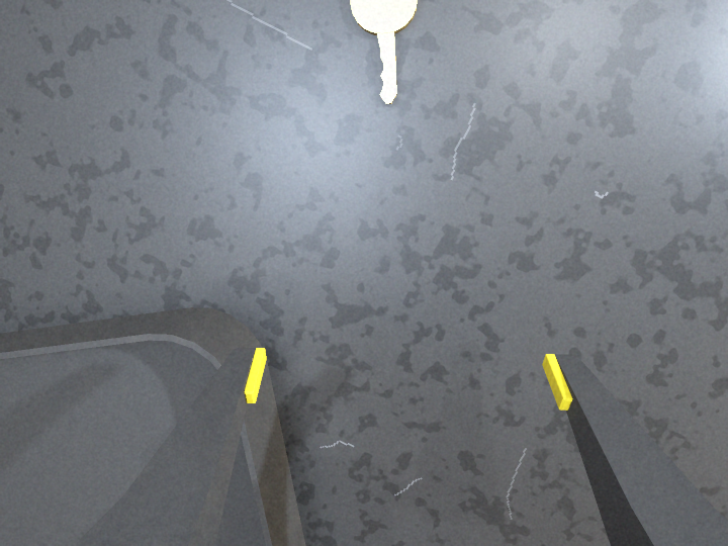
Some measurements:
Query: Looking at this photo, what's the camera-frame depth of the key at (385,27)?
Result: 163 mm
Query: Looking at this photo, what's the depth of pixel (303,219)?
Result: 183 mm
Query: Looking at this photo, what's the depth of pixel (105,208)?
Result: 190 mm
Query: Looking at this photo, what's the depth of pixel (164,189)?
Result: 186 mm
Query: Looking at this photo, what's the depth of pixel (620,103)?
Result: 164 mm
